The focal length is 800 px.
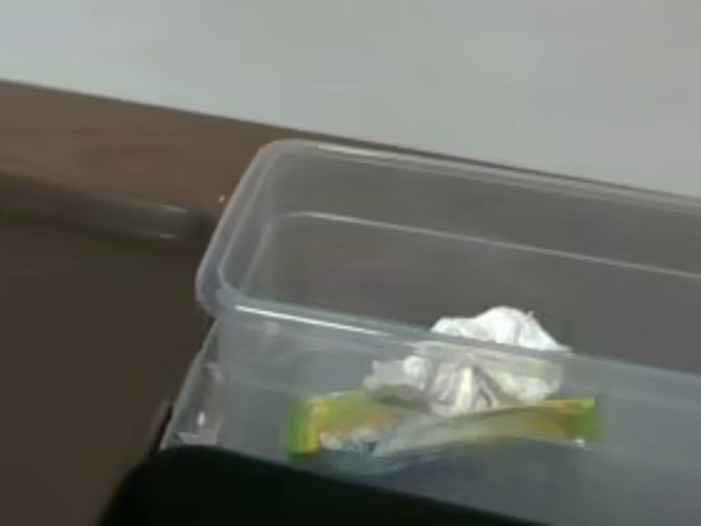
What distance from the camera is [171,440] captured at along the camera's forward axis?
30.4 centimetres

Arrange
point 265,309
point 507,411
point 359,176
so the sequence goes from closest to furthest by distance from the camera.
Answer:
point 265,309 < point 507,411 < point 359,176

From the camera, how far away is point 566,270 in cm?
35.3

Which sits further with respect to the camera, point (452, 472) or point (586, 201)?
point (586, 201)

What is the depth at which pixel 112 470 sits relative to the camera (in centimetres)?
30.5

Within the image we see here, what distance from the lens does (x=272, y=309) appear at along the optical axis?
25.9 centimetres

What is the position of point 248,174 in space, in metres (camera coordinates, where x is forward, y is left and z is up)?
(0.315, 0.041, 0.035)

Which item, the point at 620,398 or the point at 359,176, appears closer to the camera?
the point at 620,398

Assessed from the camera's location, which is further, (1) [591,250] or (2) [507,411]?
(1) [591,250]

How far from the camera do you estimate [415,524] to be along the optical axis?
0.847 feet

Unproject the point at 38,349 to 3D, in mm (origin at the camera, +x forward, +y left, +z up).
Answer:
(359, 142, -39)

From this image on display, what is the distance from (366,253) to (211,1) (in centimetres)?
29.4

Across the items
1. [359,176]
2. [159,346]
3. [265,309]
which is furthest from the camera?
[159,346]

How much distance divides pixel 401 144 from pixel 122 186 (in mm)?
210

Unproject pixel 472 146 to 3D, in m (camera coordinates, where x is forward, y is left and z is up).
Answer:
(0.587, -0.088, 0.084)

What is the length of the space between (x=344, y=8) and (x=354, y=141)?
0.10m

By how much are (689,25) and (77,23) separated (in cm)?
42.7

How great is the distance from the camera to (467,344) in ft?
0.91

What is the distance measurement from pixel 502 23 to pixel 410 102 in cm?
8.3

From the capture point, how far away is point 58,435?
0.32m

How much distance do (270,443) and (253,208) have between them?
91 mm

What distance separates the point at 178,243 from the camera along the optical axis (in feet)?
1.47

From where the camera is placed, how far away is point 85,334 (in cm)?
37.3
